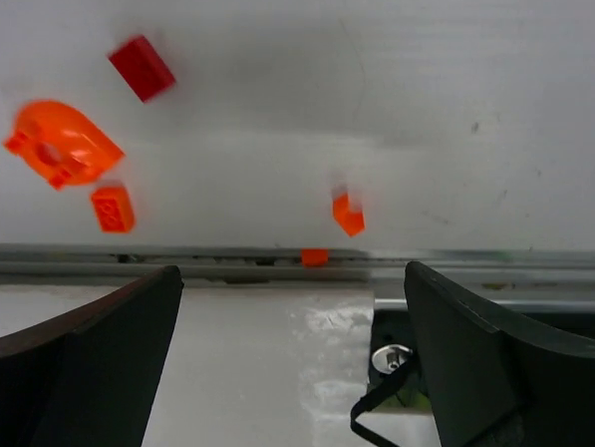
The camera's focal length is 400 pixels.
> I want to know how far the surface at [270, 213] is from the camera. (Unit: centimeters) Round it.
Approx. 22 cm
> Identify whichever of the surface at [466, 99] and the surface at [419, 271] lies farther from the camera.
The surface at [466, 99]
> How far does the surface at [164, 169] lie from the point of view of this shot? (Unit: centimeters) Round it.
Approx. 21 cm
> Depth to the surface at [316, 61], please. (Unit: centimeters) Round it.
Approx. 17 cm
> What distance is the surface at [430, 316] from the camera at? (Unit: centimeters) Round it.
Approx. 12 cm
> Say the depth of the surface at [350, 337]. (Unit: centimeters) Round it.
Approx. 26 cm
> Estimate, in the real 3D scene, the distance from the surface at [430, 316] to the surface at [466, 99]. (Unit: centimeters) Round it.
Approx. 11 cm
